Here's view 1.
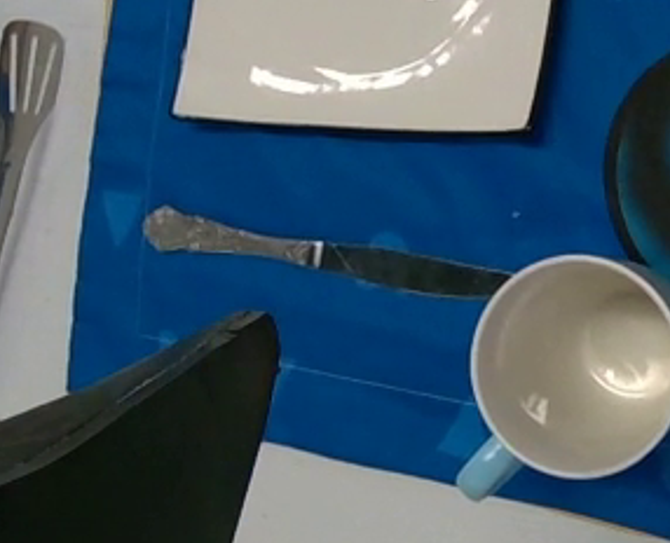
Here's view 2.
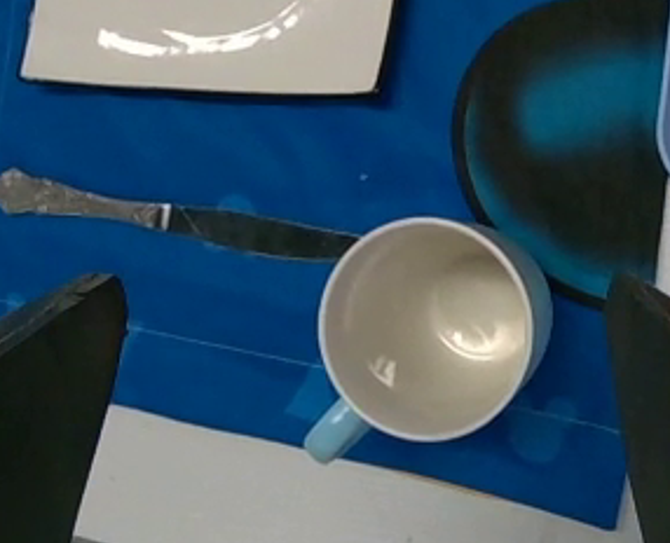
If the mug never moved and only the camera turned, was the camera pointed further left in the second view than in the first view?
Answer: No.
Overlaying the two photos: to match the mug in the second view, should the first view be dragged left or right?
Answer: Left.
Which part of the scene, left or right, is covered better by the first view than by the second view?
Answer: Left.
